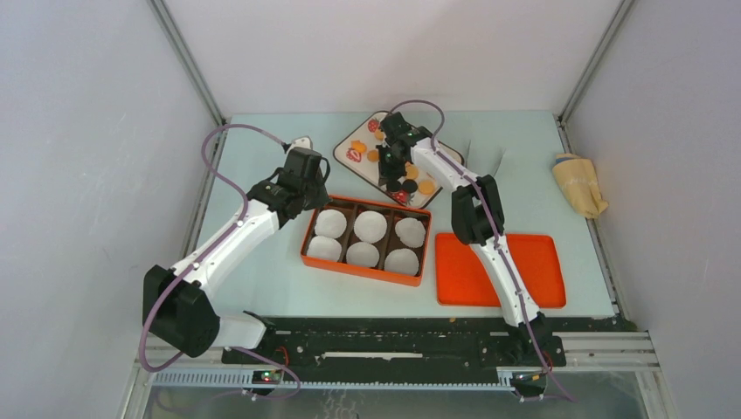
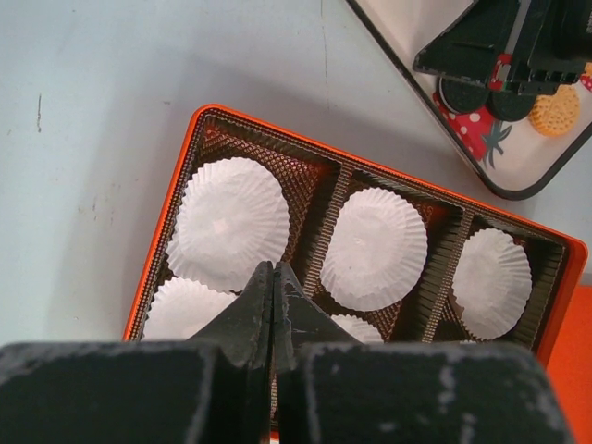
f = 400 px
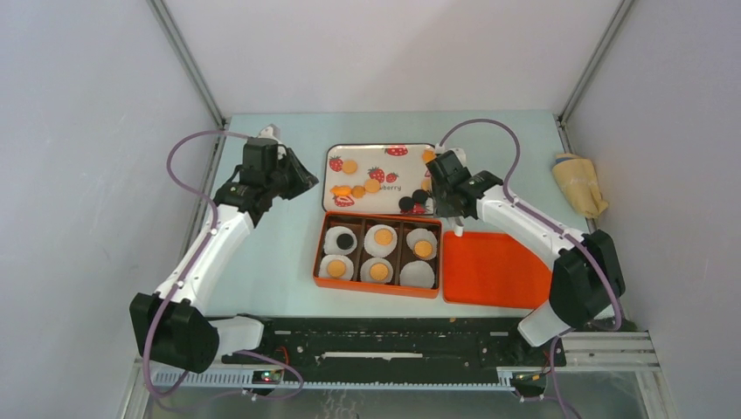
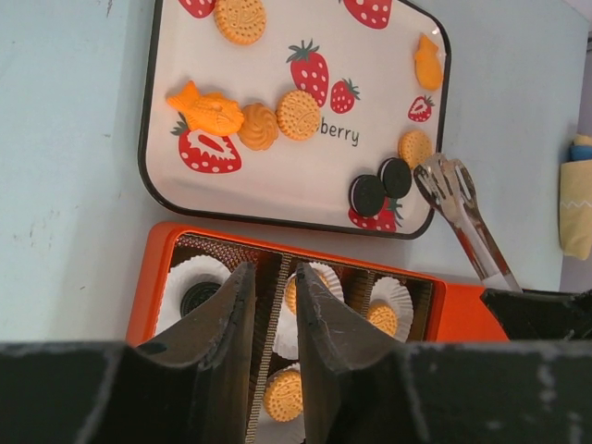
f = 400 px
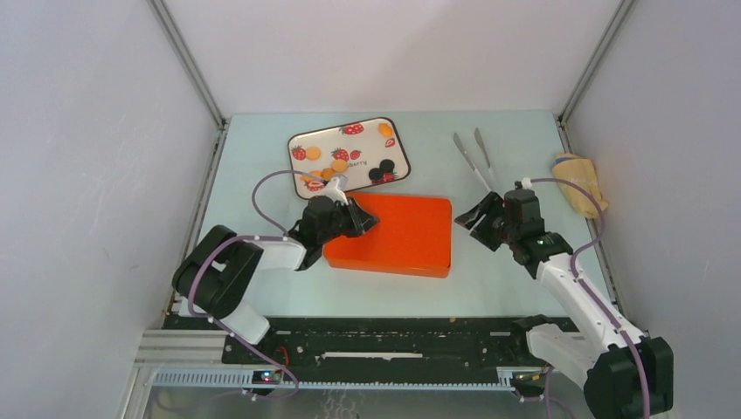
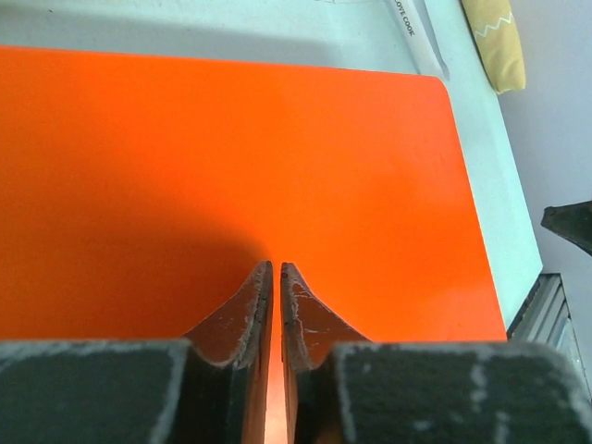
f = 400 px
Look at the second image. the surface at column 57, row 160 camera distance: 0.263 m.
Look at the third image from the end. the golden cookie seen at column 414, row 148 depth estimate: 0.472 m.
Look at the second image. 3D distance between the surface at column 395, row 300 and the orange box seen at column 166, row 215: 0.192 m.
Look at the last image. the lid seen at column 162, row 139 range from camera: 0.143 m.
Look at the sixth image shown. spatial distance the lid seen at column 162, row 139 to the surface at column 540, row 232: 0.713 m.
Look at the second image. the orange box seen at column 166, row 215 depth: 0.250 m.
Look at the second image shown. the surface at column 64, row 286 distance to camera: 0.272 m.
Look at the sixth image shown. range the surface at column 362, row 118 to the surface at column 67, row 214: 0.147 m.
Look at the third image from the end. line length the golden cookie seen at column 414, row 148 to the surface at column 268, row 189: 0.198 m.
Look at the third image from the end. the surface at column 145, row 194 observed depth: 0.315 m.
